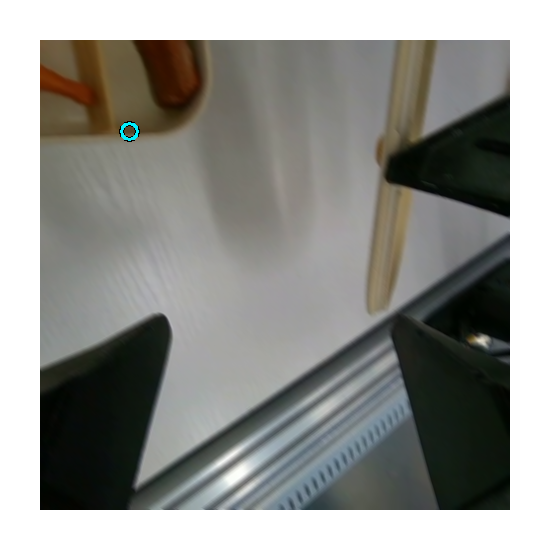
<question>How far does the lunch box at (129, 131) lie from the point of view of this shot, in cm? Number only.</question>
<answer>23.5</answer>
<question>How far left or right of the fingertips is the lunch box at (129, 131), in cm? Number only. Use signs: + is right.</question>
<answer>-9.7</answer>
